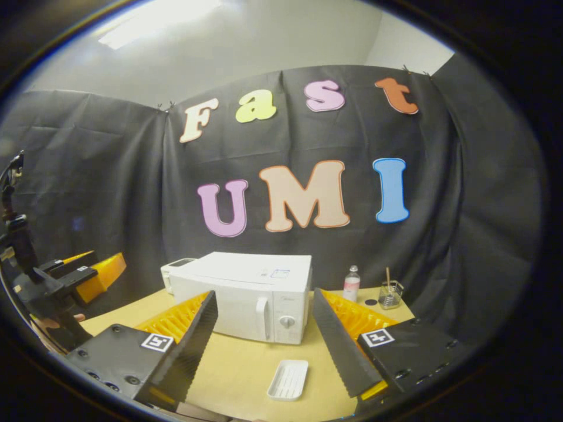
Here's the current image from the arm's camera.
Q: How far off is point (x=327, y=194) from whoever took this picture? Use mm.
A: 753 mm, roughly.
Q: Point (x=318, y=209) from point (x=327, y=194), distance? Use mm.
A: I'd say 80 mm.
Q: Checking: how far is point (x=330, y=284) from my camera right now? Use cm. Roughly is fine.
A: That's 77 cm.
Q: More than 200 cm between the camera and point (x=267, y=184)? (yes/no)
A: No.
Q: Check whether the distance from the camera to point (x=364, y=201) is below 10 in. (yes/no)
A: No.
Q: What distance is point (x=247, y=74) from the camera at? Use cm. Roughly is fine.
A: Approximately 82 cm.
